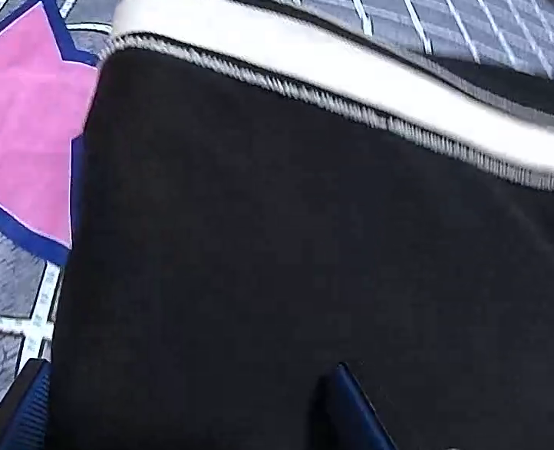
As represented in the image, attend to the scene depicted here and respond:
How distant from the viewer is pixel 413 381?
129 millimetres

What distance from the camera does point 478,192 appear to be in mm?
181

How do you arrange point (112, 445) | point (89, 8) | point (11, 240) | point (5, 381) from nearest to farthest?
point (112, 445)
point (5, 381)
point (11, 240)
point (89, 8)

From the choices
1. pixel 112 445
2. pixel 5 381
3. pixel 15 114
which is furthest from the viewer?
pixel 15 114

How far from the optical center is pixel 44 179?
16.0cm

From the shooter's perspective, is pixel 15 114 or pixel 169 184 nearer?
pixel 169 184

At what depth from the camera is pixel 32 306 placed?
133 millimetres

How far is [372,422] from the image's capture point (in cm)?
8.9

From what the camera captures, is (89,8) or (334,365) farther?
(89,8)

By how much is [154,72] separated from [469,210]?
0.412 ft

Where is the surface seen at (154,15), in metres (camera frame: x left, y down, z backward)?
(0.043, -0.078, -0.158)

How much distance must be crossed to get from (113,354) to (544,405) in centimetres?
14.3

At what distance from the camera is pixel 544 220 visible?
0.19 m

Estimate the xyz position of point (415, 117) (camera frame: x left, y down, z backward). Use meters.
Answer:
(-0.059, -0.045, -0.189)

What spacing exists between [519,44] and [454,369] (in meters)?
0.30

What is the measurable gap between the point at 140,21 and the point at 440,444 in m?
0.17

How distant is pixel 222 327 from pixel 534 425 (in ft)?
0.37

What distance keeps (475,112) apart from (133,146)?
0.16 m

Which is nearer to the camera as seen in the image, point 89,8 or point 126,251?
point 126,251

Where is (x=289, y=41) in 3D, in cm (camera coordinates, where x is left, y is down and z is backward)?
(-0.7, -7.1, -17.5)

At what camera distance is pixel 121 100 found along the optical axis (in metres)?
0.14

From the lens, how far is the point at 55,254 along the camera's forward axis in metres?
0.14

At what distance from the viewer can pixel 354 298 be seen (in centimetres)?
13.4
